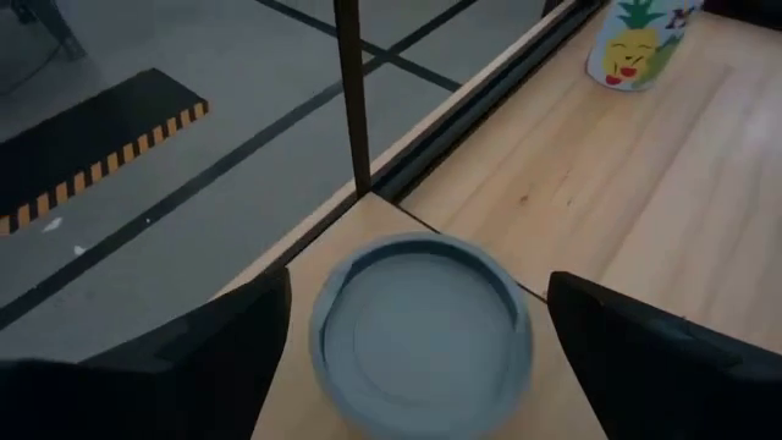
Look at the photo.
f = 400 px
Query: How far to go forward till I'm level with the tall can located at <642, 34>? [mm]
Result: 250 mm from the fingertips.
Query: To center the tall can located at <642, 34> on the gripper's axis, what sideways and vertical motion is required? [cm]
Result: Shift 18.7 cm right and 9.1 cm up.
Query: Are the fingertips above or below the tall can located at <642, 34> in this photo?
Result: The fingertips appear below the tall can located at <642, 34> in the photo.
